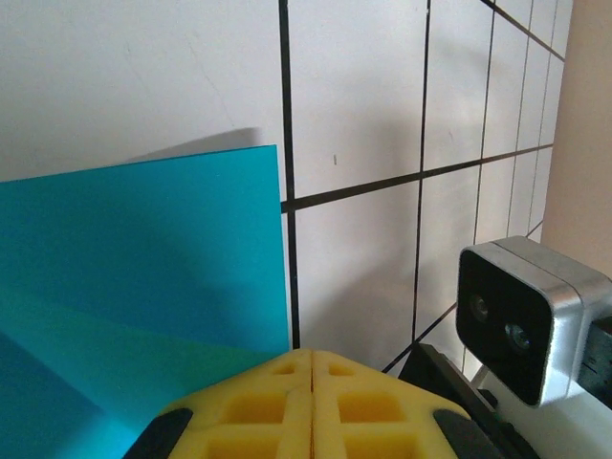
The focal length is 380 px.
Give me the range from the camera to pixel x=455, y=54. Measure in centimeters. Roughly 21.1 centimeters.
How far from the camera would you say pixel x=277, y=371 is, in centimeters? The depth is 8.0 centimeters.
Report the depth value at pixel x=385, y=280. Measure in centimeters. About 18.7 centimeters from the camera.
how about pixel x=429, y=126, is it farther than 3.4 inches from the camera Yes
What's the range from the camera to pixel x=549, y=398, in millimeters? It's 115 millimeters away.
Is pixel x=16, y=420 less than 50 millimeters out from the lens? No
